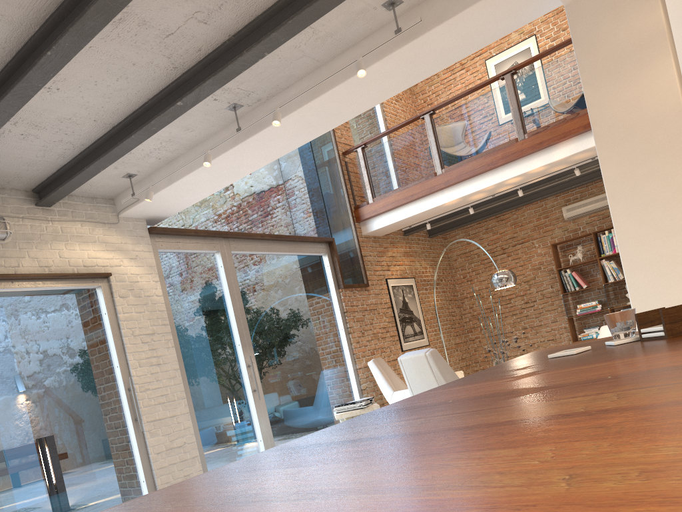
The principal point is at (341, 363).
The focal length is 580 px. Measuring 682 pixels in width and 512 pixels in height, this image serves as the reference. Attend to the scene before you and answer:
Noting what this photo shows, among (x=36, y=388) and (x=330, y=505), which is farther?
(x=36, y=388)

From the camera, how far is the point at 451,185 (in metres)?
7.87

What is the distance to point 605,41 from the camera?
10.5ft

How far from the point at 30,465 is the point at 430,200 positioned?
598 cm

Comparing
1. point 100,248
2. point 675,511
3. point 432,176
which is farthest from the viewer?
point 432,176

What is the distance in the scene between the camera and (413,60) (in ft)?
12.4

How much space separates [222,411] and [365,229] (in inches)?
157

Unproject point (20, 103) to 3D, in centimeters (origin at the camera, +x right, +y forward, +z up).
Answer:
(-184, 333, 149)

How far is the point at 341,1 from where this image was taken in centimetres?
305

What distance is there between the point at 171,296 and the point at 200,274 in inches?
19.5

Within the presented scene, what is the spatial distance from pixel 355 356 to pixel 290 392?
1409mm

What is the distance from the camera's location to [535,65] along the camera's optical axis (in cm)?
978

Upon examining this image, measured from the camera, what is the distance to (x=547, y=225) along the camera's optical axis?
10.0 meters

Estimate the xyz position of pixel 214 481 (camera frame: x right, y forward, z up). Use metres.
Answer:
(-0.19, 0.88, -0.18)

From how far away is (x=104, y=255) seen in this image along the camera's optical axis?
5.34 meters

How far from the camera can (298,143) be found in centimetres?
474

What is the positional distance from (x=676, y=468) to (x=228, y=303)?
6.36m

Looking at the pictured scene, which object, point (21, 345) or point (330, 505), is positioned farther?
point (21, 345)

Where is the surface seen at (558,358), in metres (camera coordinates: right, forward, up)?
(0.65, 1.75, 0.02)

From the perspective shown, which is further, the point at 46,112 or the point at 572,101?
the point at 572,101

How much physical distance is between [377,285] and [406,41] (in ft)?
17.8

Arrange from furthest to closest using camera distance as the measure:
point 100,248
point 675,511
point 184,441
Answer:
1. point 184,441
2. point 100,248
3. point 675,511

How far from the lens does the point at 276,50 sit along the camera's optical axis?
3632 millimetres
